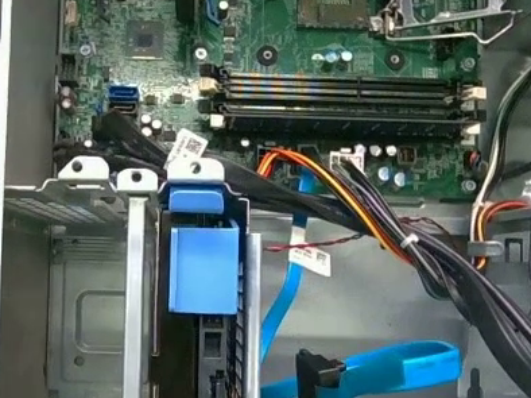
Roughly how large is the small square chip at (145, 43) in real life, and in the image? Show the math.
Actual size ~ 2.2 cm
Opposite edges: (145, 20), (145, 58)
Size in the image = 58 - 20 = 38 px
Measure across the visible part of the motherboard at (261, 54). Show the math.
Actual size ~ 23.9 cm
Opposite edges: (61, 54), (476, 54)
Size in the image = 476 - 61 = 415 px
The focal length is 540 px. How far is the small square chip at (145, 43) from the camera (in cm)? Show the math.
Distance = focal length * actual size / size in the image = 540 * 2.2 / 38 = 31.3 cm
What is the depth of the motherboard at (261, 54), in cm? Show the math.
Distance = focal length * actual size / size in the image = 540 * 23.9 / 415 = 31.1 cm
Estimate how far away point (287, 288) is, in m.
0.250
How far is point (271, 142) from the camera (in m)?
0.286
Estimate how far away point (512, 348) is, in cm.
20.2
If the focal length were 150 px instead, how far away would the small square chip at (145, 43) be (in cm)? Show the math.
Distance = focal length * actual size / size in the image = 150 * 2.2 / 38 = 8.7 cm
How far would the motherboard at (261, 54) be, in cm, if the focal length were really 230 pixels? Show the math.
Distance = focal length * actual size / size in the image = 230 * 23.9 / 415 = 13.2 cm
